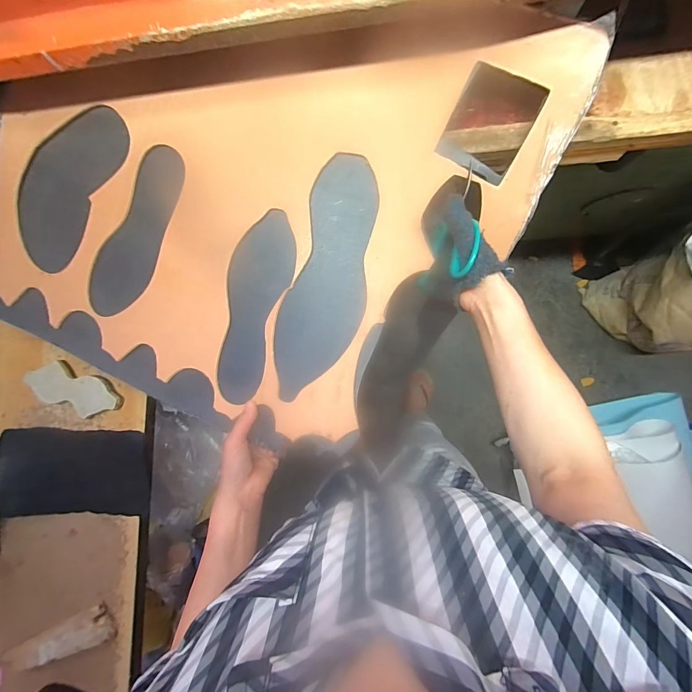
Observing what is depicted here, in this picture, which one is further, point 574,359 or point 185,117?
point 574,359

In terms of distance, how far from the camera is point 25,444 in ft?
2.306

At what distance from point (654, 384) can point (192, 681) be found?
161.9cm

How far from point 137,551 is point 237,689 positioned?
656 mm

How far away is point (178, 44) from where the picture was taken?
359 mm

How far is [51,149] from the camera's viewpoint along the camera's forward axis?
46.3cm

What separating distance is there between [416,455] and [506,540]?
1.092ft

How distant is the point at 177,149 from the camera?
445 millimetres

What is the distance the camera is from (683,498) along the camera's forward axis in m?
1.013

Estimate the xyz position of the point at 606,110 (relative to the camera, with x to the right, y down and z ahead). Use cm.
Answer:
(33.4, -30.2, 44.8)

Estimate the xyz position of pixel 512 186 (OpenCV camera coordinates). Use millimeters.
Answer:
(204, -196, 429)

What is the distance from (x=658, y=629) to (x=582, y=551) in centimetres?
5.3

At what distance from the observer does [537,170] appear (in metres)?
0.418

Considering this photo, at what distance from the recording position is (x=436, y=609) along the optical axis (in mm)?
202

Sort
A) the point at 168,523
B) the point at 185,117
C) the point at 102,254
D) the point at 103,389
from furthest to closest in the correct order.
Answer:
1. the point at 168,523
2. the point at 103,389
3. the point at 102,254
4. the point at 185,117

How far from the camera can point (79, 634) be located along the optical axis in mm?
669

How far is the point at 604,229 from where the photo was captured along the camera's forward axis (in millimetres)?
1098

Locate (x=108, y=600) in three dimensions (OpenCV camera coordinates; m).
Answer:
(-0.478, 0.511, 0.703)

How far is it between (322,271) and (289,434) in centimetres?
20.3

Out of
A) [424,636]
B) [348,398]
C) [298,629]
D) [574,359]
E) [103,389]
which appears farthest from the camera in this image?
[574,359]

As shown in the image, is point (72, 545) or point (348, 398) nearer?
point (348, 398)

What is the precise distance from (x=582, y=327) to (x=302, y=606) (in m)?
1.436

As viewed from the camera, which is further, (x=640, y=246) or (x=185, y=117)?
(x=640, y=246)
